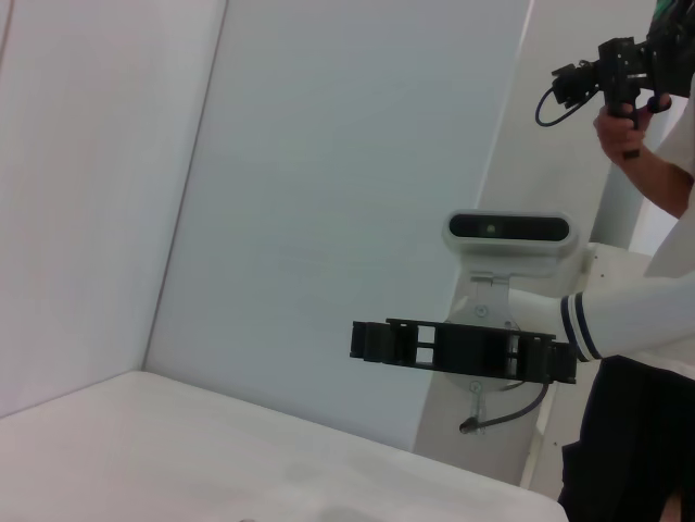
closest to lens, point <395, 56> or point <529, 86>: point <395, 56>
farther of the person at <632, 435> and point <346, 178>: the person at <632, 435>
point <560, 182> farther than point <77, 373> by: 110.6 cm
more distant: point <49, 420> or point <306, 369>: point <306, 369>
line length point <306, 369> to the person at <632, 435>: 58.0 cm
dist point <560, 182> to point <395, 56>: 114.8 cm
